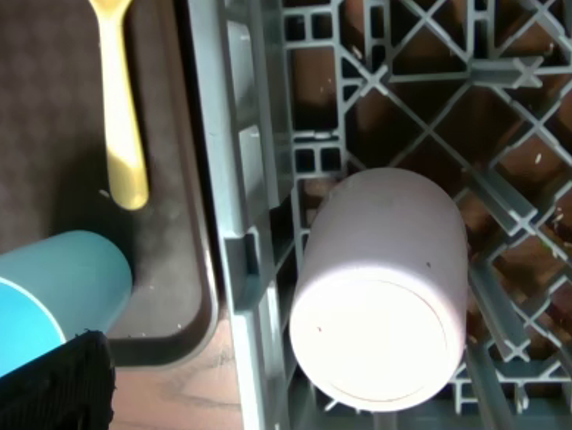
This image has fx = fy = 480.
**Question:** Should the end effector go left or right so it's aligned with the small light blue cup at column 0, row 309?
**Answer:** Left.

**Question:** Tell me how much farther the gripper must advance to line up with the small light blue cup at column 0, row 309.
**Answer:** 13.4 cm.

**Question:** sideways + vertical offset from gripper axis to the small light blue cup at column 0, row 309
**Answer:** 18.3 cm to the left and 9.2 cm down.

